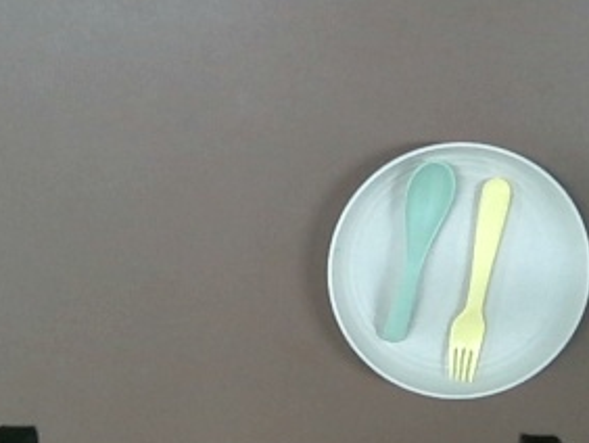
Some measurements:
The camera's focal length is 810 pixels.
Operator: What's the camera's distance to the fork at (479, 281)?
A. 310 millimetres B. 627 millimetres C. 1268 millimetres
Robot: B. 627 millimetres
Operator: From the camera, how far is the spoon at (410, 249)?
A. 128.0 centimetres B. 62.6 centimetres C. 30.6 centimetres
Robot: B. 62.6 centimetres
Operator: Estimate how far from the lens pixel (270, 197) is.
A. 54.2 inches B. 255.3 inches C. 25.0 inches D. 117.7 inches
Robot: C. 25.0 inches
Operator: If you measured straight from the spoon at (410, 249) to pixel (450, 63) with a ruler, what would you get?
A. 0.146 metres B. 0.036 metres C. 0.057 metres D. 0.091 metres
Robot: A. 0.146 metres
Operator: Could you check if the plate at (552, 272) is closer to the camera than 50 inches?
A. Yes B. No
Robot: A. Yes
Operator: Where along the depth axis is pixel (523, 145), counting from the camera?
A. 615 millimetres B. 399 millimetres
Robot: A. 615 millimetres
